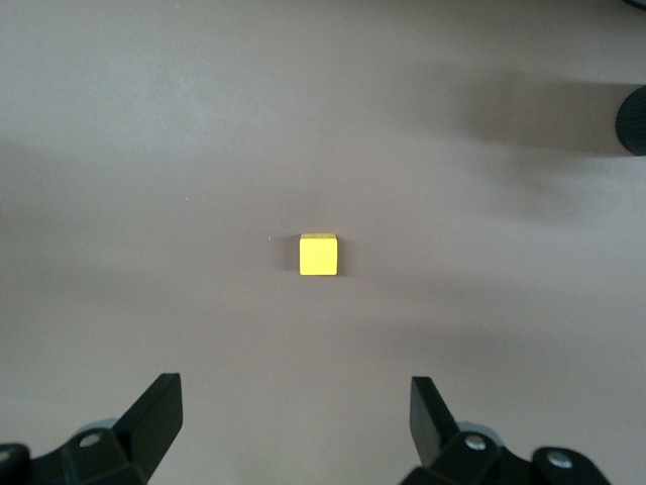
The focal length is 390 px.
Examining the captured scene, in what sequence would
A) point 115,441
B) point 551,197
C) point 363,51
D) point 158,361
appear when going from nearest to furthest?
point 115,441 → point 363,51 → point 551,197 → point 158,361

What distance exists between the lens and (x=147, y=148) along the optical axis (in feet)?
1.794

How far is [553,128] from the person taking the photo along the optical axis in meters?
0.539

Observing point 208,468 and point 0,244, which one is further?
point 208,468

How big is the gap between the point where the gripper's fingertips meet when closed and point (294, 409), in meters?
0.498

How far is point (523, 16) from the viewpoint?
0.514 metres

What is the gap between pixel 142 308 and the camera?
0.589 m

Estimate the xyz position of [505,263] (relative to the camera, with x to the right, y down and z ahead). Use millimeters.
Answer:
(265, 28, 574)

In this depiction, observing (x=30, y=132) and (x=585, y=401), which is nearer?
(x=30, y=132)

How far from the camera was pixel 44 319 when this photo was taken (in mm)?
593

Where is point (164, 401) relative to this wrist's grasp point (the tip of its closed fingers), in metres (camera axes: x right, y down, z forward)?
(-0.045, -0.005, -0.030)

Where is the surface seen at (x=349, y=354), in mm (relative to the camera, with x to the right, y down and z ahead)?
(37, 169, 600)

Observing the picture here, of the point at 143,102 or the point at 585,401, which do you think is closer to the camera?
the point at 143,102

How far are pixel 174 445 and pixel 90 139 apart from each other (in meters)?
0.488

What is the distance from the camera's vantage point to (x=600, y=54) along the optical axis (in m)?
0.522

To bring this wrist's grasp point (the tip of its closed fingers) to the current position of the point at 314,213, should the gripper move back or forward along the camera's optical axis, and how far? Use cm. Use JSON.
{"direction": "forward", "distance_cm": 39.9}

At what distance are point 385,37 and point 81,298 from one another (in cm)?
57.9

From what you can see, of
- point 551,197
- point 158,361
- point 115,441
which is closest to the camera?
point 115,441

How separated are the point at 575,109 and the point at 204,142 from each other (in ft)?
1.698

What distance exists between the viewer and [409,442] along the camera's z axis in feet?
2.054

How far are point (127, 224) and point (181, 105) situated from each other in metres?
0.188

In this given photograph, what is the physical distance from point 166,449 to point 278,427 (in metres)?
0.536

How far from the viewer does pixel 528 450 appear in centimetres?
62.7

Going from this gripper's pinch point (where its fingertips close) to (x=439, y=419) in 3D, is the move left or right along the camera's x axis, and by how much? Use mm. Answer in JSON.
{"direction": "right", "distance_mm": 45}

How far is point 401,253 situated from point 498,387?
268mm

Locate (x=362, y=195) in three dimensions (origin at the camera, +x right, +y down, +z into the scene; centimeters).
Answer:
(5.3, -6.9, 55.7)

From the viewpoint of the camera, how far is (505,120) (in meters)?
0.538
